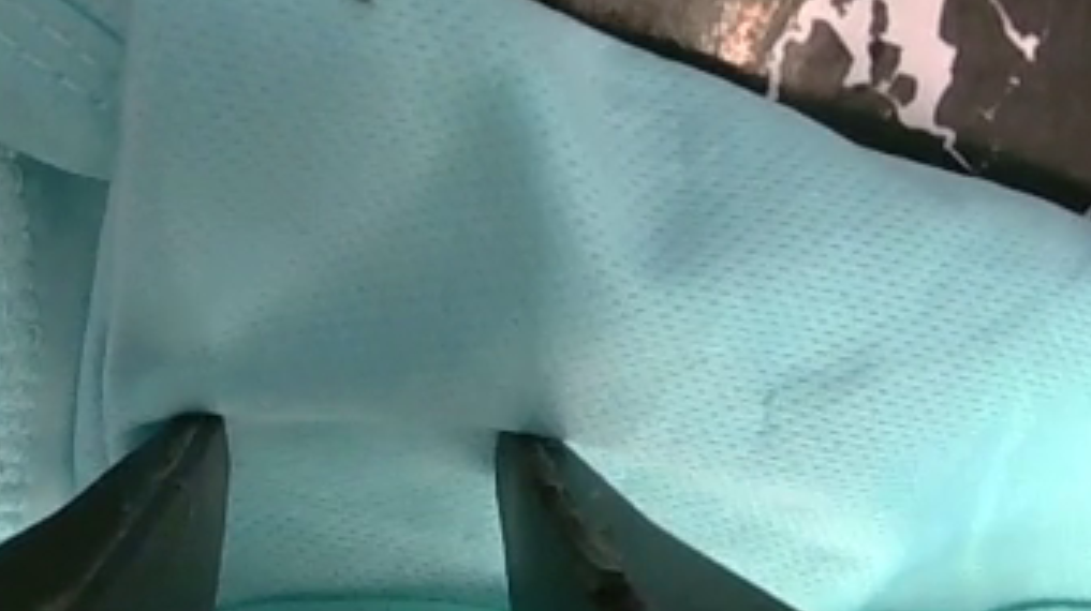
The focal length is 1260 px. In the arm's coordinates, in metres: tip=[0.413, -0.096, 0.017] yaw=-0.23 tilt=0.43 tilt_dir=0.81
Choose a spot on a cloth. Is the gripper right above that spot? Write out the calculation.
Cloth: at (239, 159)
Spot straight below the gripper: (352, 454)
Offset right in the picture ~ -0.012 m
Offset up in the picture ~ 0.040 m
Picture right, in the arm's axes = (cos(yaw), sin(yaw)) = (cos(-0.23), sin(-0.23)) = (0.974, -0.228)
Picture up, in the arm's axes = (-sin(yaw), cos(yaw)) = (0.228, 0.974)
Move = offset right * picture right + offset up * picture up = -0.012 * (0.974, -0.228) + 0.040 * (0.228, 0.974) = (-0.003, 0.042) m
New position = tip + move = (0.413, -0.096) + (-0.003, 0.042) = (0.410, -0.054) m
Length of the move = sqrt((-0.003)**2 + 0.042**2) = 0.042 m
Lined up (within 0.02 m)? 0.042 >= 0.02, so no
